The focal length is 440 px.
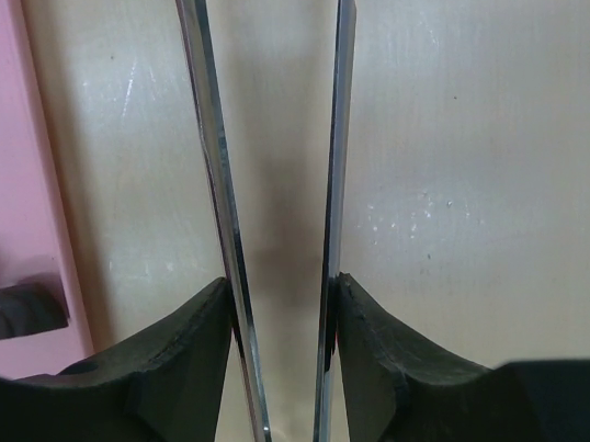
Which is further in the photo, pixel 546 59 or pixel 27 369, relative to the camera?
pixel 27 369

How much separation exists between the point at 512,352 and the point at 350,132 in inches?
4.49

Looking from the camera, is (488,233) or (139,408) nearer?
(139,408)

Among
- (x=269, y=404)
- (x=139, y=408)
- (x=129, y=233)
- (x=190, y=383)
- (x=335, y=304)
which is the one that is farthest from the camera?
(x=269, y=404)

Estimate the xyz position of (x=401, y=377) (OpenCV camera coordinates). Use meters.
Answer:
(0.016, 0.024, 0.064)

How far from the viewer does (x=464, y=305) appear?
0.557 ft

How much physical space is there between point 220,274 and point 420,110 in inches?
3.65

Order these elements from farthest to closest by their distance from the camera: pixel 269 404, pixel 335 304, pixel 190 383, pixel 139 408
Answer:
pixel 269 404
pixel 335 304
pixel 190 383
pixel 139 408

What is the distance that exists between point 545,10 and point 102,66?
0.479ft

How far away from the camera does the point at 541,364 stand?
33 mm

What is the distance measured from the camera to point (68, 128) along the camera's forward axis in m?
0.147

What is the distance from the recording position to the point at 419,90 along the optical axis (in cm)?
14.7

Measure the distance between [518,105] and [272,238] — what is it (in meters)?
0.098

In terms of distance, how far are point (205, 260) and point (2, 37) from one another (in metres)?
0.096

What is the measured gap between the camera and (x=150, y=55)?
0.141m

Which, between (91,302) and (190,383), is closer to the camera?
(190,383)

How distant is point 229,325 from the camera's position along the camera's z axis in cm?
13.0

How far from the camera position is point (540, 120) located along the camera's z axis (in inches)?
5.92

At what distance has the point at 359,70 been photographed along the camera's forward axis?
0.144 metres

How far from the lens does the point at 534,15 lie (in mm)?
141

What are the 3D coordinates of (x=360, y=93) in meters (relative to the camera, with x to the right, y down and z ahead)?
(0.022, -0.043, 0.146)

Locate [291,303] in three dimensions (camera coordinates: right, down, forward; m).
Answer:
(-0.001, 0.032, 0.168)
